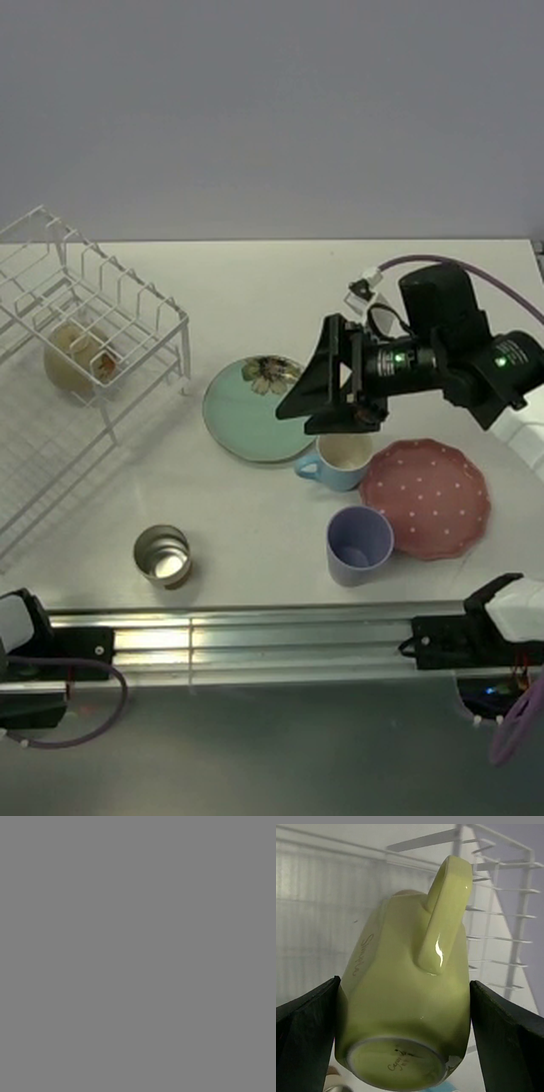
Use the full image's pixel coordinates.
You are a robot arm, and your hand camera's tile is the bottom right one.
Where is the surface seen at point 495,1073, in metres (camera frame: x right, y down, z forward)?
(0.034, 0.046, 0.096)

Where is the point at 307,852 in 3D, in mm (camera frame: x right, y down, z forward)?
(-175, -181, 411)

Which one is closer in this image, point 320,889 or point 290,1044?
point 290,1044

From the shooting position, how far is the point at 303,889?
419 mm

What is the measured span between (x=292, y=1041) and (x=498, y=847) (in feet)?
2.110

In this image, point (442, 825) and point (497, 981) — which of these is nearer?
point (442, 825)

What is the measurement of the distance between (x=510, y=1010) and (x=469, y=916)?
58.6 cm

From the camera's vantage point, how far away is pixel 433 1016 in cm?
10.7

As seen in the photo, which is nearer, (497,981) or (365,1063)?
(365,1063)

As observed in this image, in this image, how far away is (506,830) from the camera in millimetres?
545

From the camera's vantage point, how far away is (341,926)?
466mm

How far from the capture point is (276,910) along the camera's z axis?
402 mm

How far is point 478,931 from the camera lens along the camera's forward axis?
684mm

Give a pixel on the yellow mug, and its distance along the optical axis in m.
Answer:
[393,984], 0.112 m

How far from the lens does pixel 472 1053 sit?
2.488ft

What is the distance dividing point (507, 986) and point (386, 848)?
35.4 centimetres

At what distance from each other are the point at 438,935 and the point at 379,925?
38 millimetres

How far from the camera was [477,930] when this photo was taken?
26.77 inches
